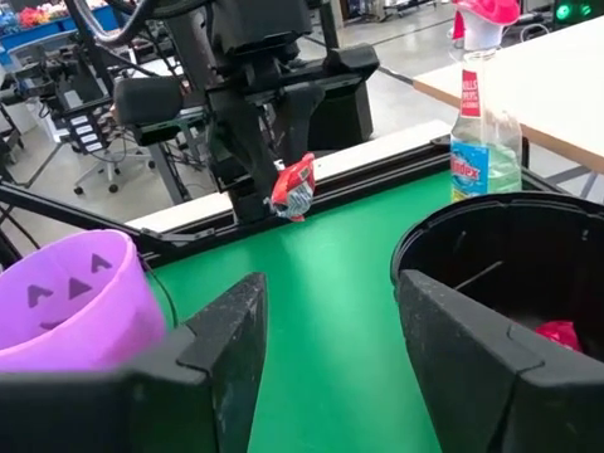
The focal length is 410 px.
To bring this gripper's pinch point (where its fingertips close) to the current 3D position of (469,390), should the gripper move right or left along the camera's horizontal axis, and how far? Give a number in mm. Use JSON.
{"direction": "right", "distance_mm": 21}

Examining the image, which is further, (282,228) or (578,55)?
(578,55)

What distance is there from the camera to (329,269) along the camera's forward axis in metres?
0.52

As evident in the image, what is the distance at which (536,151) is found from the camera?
68.9 centimetres

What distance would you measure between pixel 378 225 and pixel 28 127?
215.05 inches

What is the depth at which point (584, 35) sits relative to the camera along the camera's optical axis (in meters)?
0.96

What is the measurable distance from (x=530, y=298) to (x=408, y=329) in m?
0.33

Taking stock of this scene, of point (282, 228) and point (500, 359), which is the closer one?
point (500, 359)

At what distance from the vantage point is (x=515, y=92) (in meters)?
0.80

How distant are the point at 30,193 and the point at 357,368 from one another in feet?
1.58

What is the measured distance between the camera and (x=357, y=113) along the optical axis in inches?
106.96

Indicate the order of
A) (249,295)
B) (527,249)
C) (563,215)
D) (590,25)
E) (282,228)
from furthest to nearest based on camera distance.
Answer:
(590,25) > (282,228) > (527,249) > (563,215) > (249,295)

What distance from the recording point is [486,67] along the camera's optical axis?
408mm

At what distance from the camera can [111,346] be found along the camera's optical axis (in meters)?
0.38

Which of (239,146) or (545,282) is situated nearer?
(239,146)

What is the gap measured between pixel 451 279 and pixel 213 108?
250mm

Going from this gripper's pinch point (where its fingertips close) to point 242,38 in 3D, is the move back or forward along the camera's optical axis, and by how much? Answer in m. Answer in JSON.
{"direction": "forward", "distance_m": 0.119}

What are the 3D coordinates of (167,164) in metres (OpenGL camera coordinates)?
(-0.664, 0.308, -2.003)

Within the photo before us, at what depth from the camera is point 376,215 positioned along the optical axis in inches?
23.28

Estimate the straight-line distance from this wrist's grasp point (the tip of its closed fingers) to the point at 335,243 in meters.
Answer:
0.46

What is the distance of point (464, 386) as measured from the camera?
0.243ft

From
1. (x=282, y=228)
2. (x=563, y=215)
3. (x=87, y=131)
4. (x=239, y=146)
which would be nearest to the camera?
(x=239, y=146)

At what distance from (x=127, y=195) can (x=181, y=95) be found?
283.4cm

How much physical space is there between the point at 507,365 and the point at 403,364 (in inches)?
13.77

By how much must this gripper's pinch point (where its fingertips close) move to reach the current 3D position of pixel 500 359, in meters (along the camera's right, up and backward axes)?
(0.022, -0.003, 0.046)

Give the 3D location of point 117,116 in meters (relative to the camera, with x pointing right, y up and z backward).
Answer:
(-0.111, 0.066, -0.243)

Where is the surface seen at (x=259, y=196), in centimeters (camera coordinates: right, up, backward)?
(-6.3, 4.4, -60.3)
